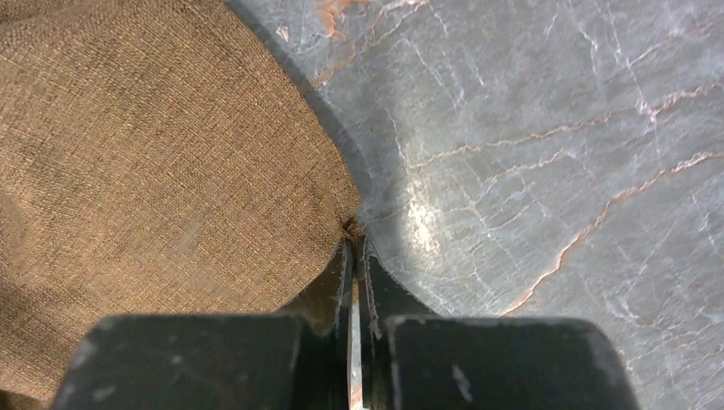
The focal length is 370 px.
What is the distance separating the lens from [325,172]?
5.56 inches

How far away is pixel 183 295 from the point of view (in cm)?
15.5

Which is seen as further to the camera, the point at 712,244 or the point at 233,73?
the point at 712,244

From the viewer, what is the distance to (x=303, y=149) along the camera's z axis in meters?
0.139

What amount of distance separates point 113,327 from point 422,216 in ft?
0.413

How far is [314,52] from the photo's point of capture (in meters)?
0.132

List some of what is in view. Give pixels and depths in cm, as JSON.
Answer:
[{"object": "napkin", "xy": [154, 155], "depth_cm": 13.7}]

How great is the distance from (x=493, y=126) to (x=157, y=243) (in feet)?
0.460

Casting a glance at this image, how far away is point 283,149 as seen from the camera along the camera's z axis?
139 mm

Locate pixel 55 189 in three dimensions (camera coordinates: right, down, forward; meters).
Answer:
(-0.116, -0.007, 0.140)

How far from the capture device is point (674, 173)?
147 mm

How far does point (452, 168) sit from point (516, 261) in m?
0.050

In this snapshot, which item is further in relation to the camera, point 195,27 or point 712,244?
point 712,244

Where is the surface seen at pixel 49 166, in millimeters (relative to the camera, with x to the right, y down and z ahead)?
(-117, -15, 137)

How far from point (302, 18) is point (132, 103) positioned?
0.224ft

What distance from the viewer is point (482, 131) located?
0.463ft

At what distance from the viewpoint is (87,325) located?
159 mm

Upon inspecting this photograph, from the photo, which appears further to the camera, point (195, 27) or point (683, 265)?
point (683, 265)
